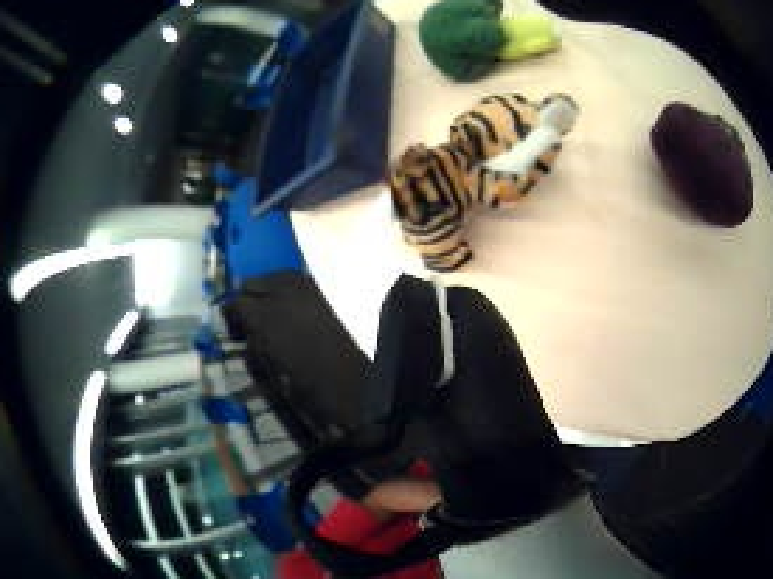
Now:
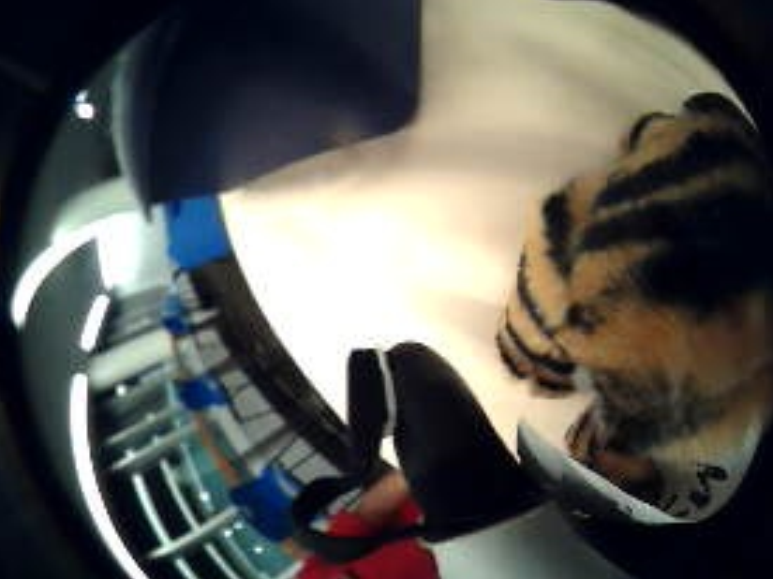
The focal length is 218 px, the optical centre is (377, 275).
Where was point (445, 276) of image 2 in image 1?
[386, 221]
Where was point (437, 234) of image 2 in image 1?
[382, 206]
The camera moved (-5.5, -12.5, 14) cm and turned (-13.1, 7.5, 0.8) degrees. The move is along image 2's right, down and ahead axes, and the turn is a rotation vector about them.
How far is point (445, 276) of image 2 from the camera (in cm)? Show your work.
Same point in image 1: (386, 221)
Lens distortion: small
Corrected for the turn = (386, 221) rotated by (13.1, -7.5, -0.8) degrees = (356, 164)
Shift in y = 164 - 276 = -112 px
Pixels from centre = 164 - 275 = -111 px
Depth = (focal length × move down - pixels from centre × move ahead) / shift = (218 × (-12.5) - (-111) × 14) / (-112) = (-2725 - (-1554)) / (-112) = -1171 / (-112) = 10.5 cm
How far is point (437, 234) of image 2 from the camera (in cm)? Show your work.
Same point in image 1: (382, 206)
Lens distortion: small
Corrected for the turn = (382, 206) rotated by (13.1, -7.5, -0.8) degrees = (351, 145)
Shift in y = 145 - 234 = -89 px
Pixels from centre = 145 - 275 = -130 px
Depth = (focal length × move down - pixels from centre × move ahead) / shift = (218 × (-12.5) - (-130) × 14) / (-89) = (-2725 - (-1820)) / (-89) = -905 / (-89) = 10.2 cm
